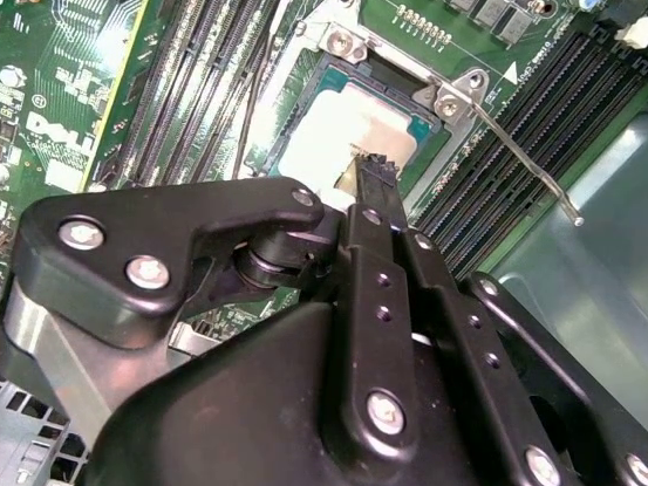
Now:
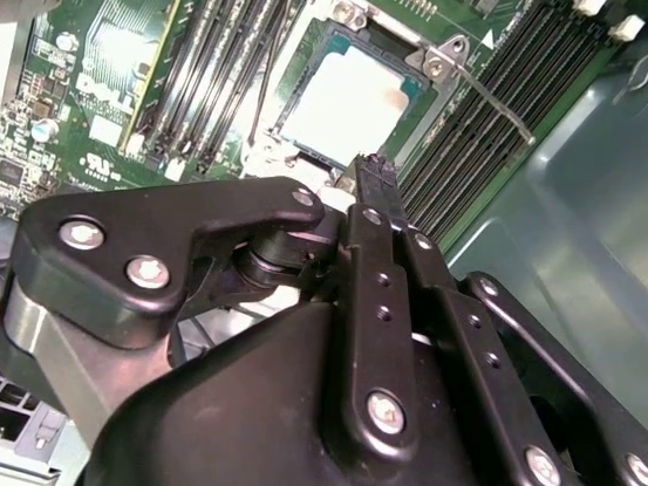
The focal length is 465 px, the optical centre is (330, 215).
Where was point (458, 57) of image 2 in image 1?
[475, 94]
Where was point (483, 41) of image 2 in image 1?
[505, 75]
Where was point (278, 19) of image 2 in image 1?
[260, 52]
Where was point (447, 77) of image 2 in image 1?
[461, 117]
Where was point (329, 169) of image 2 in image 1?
hidden
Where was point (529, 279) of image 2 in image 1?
hidden
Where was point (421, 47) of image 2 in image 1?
[431, 83]
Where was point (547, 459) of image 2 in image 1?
on the gripper
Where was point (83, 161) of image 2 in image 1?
hidden
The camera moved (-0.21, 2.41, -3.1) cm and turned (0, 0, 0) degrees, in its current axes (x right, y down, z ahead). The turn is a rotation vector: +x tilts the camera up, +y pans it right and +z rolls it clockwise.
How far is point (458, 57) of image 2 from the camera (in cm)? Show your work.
In image 1: (475, 94)
Lens distortion: small
Without the rotation = (475, 94) rotated by (0, 0, 0) degrees = (475, 94)
Parallax in y = 94 - 57 = 37 px
Pixels from centre = 94 - 215 = -121 px
Depth = (focal length × move down - pixels from centre × move ahead) / parallax = (465 × 2.41 - (-121) × (-3.1)) / 37 = (1120.65 - 375.1) / 37 = 745.55 / 37 = 20.1 cm
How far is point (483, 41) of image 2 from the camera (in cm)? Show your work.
In image 1: (505, 75)
Lens distortion: small
Without the rotation = (505, 75) rotated by (0, 0, 0) degrees = (505, 75)
Parallax in y = 75 - 41 = 34 px
Pixels from centre = 75 - 215 = -140 px
Depth = (focal length × move down - pixels from centre × move ahead) / parallax = (465 × 2.41 - (-140) × (-3.1)) / 34 = (1120.65 - 434) / 34 = 686.65 / 34 = 20.2 cm
